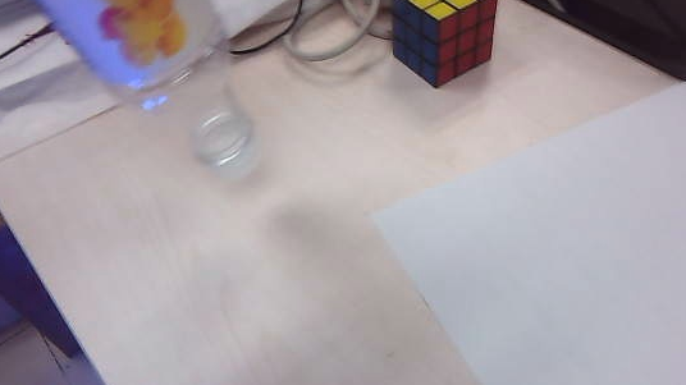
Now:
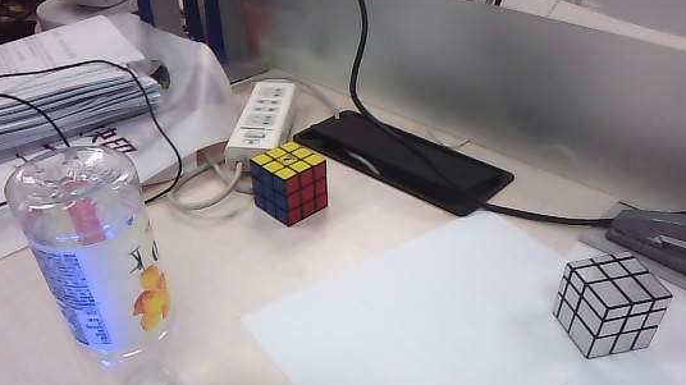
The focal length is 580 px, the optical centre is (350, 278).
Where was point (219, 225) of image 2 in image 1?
[347, 83]
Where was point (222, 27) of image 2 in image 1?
out of view
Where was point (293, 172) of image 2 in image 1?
[451, 8]
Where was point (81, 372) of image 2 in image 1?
[180, 271]
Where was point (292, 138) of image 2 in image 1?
out of view
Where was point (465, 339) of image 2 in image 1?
[684, 270]
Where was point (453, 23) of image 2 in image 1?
out of view
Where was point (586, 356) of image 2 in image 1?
out of view
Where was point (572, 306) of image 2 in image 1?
out of view
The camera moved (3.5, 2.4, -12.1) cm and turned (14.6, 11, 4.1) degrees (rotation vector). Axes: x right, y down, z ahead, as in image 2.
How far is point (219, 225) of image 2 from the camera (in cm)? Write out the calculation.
Same point in image 1: (347, 83)
Lens distortion: small
With the camera's turn undone = (347, 83) rotated by (-14.6, -11, -4.1) degrees = (228, 240)
Disparity in y = 240 - 225 = 15 px
Pixels from centre = 240 - 278 = -38 px
Depth = (focal length * move down - pixels from centre * move ahead) / disparity = (580 * 2.4 - (-38) * (-12.1)) / 15 = (1392 - 459.8) / 15 = 932.2 / 15 = 62.1 cm
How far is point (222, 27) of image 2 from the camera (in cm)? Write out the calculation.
Same point in image 1: out of view, so can't triangulate
Depth by eye ≈ 89.0 cm
